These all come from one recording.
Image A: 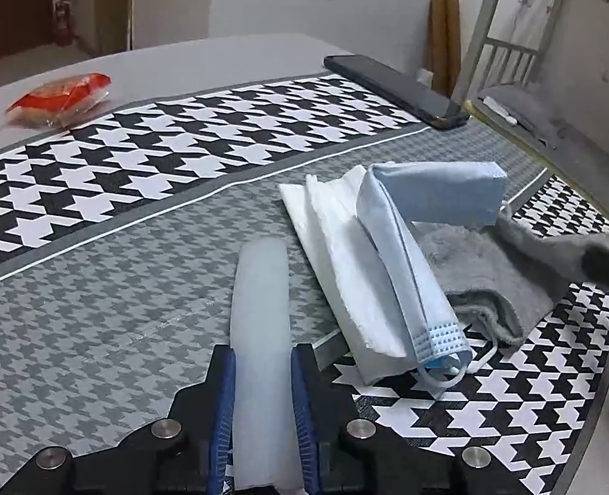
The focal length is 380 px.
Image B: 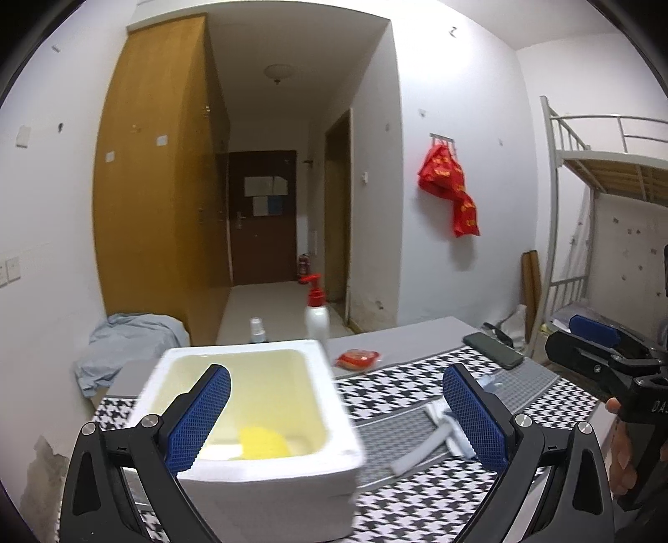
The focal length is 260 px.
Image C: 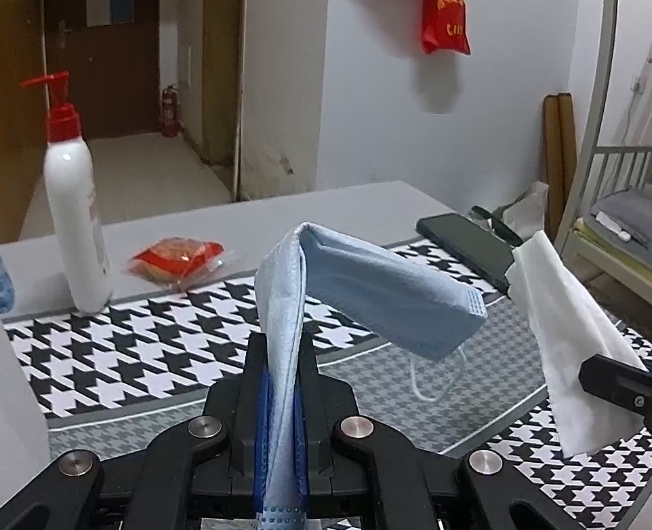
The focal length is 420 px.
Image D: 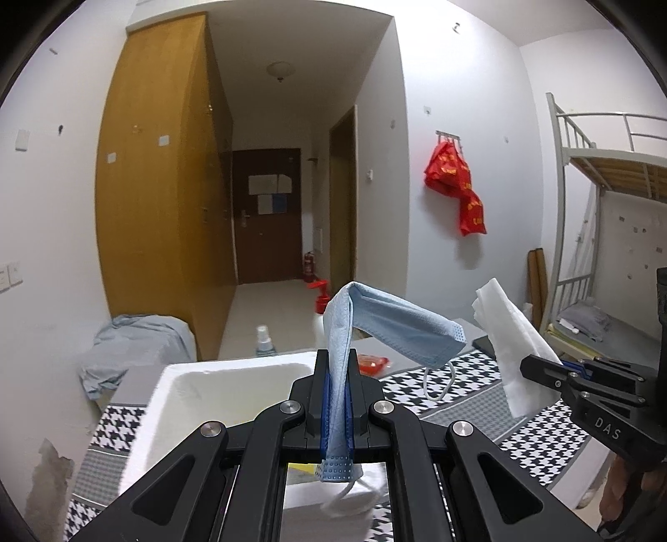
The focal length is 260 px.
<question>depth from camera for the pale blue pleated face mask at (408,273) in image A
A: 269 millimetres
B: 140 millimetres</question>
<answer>B</answer>
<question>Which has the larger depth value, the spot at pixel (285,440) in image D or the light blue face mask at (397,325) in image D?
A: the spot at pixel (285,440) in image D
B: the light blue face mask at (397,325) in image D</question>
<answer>B</answer>
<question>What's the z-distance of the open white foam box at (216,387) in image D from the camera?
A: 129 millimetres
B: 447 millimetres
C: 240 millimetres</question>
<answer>C</answer>
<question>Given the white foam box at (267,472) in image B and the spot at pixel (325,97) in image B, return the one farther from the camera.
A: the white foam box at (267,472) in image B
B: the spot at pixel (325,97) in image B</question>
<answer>B</answer>
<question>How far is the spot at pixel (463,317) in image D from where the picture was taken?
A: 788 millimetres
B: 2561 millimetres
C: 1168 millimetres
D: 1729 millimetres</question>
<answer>D</answer>
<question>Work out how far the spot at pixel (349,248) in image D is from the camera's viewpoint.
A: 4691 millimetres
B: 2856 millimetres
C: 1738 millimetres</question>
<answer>B</answer>
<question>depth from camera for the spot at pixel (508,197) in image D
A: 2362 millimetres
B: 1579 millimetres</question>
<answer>B</answer>
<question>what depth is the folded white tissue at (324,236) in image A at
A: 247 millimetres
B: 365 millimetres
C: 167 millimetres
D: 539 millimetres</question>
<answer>C</answer>
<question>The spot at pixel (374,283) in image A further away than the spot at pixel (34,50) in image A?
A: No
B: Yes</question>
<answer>A</answer>
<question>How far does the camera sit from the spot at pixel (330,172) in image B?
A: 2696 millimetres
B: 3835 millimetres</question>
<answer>A</answer>
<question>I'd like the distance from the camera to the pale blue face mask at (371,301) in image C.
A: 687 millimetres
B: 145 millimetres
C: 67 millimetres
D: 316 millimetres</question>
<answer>B</answer>
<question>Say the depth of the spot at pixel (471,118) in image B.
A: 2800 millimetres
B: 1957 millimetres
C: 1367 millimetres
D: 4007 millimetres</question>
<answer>C</answer>
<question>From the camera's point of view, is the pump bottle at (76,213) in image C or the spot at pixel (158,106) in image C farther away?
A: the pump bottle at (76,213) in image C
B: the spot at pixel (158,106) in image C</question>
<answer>B</answer>
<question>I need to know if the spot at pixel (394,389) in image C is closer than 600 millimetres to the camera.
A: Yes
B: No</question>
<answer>A</answer>
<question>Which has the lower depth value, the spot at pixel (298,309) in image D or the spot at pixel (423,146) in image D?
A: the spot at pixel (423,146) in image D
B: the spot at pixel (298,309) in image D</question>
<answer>A</answer>
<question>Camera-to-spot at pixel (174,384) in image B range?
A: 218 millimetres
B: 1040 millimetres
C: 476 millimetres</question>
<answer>A</answer>
